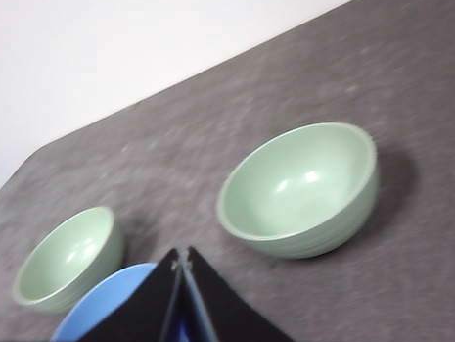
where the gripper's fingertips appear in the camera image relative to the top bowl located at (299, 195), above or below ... below
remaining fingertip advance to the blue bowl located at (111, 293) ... 8.8 inches
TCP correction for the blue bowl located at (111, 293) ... 2.6 inches to the left; 7.0 inches down
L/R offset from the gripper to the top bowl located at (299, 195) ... 4.4 inches to the right
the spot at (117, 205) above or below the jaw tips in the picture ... above
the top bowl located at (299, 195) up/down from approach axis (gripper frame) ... 3.8 inches down
